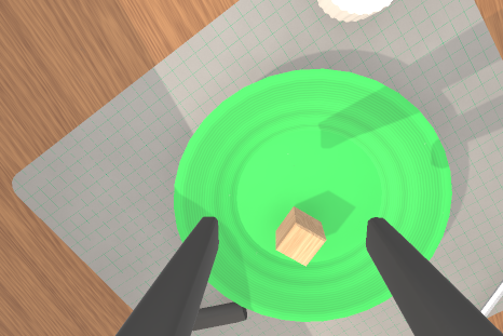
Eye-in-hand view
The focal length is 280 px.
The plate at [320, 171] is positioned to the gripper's right.
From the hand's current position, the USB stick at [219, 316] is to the left.
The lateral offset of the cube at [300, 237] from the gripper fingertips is 0.3 inches to the right.
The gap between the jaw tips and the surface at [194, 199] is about 2.9 inches.
